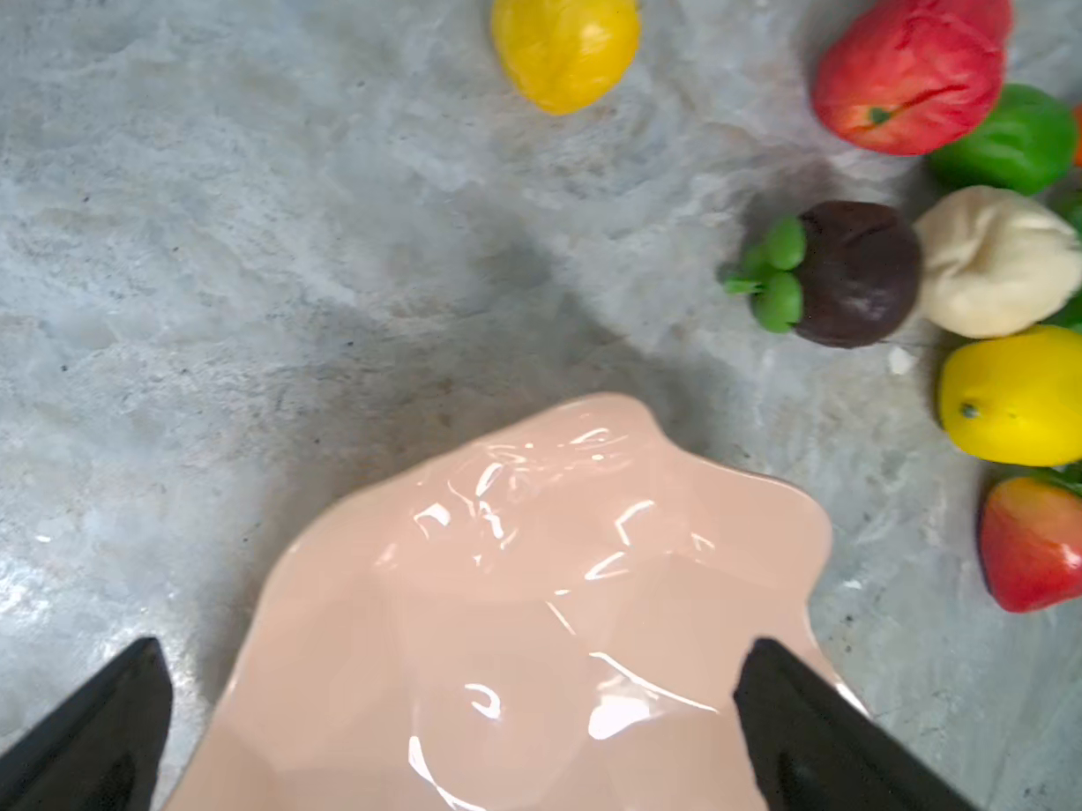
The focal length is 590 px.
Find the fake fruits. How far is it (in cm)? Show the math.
Position in the image: (994, 261)
Edge pixels: (1001, 190), (1004, 336)
Span in the image = sqrt((1004 - 1001)^2 + (336 - 190)^2) = 146 px
Actual span ≈ 6.3 cm
Depth = focal length * actual span / span in the image = 590 * 6.3 / 146 = 25.5 cm
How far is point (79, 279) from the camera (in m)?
0.21
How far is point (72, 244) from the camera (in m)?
0.21
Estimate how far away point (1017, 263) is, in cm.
25.9
